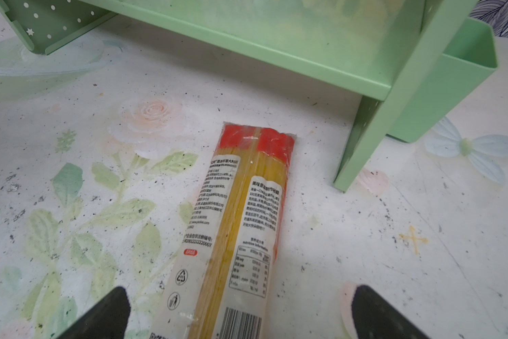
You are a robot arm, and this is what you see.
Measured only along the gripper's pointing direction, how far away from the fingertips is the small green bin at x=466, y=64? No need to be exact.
15 cm

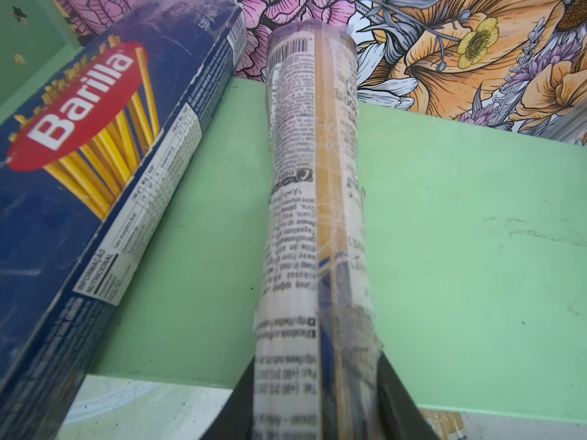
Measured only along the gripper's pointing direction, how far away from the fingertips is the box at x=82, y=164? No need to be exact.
4 cm

